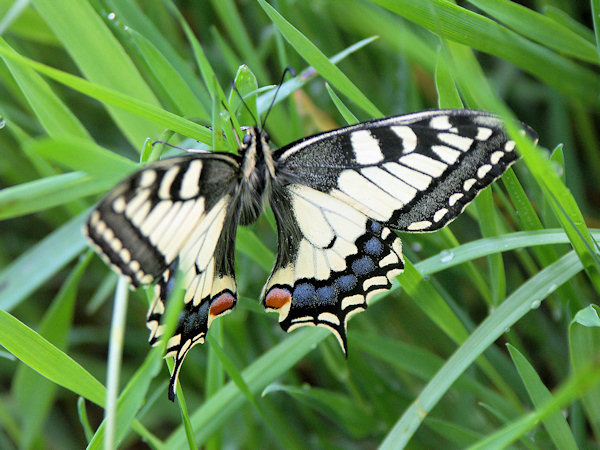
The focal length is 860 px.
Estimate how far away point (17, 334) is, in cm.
12.2
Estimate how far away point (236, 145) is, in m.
0.135
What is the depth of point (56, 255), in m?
0.143
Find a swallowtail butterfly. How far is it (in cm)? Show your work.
Location: (309, 214)
Edge pixels: (113, 266), (533, 134)
Size in pixels = sqrt((533 - 113)^2 + (266 - 134)^2) = 440 px
Physical size ≈ 6.8 cm
Depth = focal length * physical size / size in pixels = 860 * 6.8 / 440 = 13.3 cm
